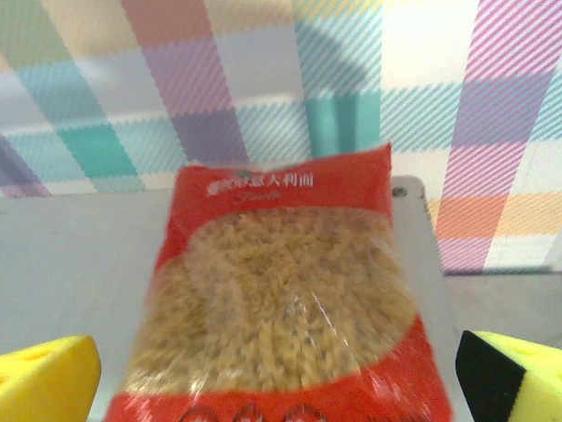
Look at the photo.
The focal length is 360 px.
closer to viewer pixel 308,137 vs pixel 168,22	pixel 168,22
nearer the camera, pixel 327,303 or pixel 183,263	pixel 327,303
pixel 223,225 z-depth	23 centimetres
